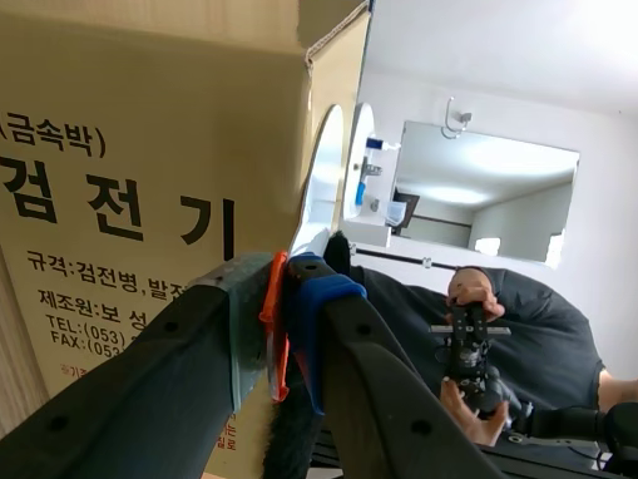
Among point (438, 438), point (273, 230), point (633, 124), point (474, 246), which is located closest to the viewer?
point (438, 438)

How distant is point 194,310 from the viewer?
0.272 ft

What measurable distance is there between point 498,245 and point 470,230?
6.97 inches

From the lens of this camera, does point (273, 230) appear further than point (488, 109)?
No

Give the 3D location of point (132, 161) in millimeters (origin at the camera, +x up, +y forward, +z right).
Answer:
(21, 132, -50)

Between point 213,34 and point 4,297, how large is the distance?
4.84 inches

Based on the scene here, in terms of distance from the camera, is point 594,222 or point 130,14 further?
point 594,222

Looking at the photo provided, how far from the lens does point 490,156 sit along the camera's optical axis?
2664mm

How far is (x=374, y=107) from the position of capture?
2.66 metres

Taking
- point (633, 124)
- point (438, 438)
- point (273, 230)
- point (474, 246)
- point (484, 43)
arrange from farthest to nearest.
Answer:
point (474, 246) > point (633, 124) > point (484, 43) > point (273, 230) > point (438, 438)

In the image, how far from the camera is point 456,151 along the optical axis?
2690mm

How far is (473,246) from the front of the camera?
2.84 m

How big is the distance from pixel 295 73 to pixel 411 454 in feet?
0.28

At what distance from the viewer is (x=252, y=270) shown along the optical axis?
0.325 feet

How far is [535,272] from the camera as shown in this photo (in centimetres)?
251.4

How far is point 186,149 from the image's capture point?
4.99 inches

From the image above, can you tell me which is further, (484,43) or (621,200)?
(621,200)

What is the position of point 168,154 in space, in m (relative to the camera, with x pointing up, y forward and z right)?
(0.022, 0.129, -0.039)

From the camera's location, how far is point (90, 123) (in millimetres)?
129

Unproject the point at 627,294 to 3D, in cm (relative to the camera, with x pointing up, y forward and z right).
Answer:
(-27.5, 241.2, 155.6)

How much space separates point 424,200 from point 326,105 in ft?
9.34

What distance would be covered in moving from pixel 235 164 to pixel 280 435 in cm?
10.1
